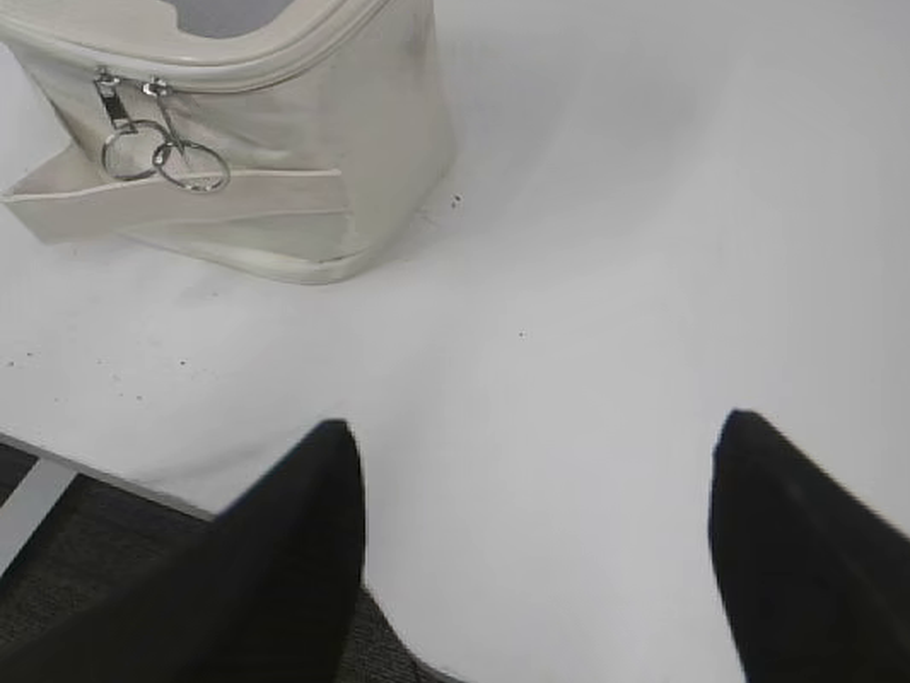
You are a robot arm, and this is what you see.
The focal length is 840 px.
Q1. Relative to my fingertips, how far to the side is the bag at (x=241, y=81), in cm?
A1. My estimate is 11 cm left.

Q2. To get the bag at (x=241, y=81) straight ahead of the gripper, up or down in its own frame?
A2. It's up.

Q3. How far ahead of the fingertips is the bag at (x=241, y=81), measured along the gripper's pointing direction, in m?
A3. Still 0.23 m.

